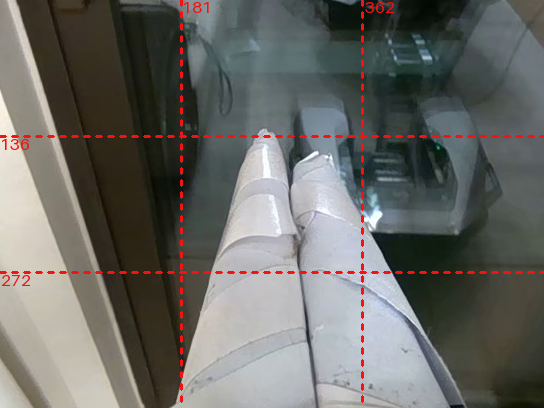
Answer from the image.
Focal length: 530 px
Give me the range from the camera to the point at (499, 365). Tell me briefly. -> About 109.5 cm from the camera.
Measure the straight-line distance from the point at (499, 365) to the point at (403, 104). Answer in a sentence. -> They're about 68.2 cm apart.
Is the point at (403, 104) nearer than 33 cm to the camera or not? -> No.
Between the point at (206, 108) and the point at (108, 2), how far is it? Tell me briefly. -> Just about 18.0 cm.
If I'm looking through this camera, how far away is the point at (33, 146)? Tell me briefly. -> Somewhere near 59.8 cm.
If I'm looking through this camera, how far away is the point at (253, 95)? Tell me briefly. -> Maybe 67.2 cm.
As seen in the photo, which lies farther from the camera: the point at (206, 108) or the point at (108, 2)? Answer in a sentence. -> The point at (206, 108), it's more distant.
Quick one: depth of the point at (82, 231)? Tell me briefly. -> Somewhere near 74.4 cm.
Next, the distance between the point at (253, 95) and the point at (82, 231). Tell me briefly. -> Close to 31.5 cm.
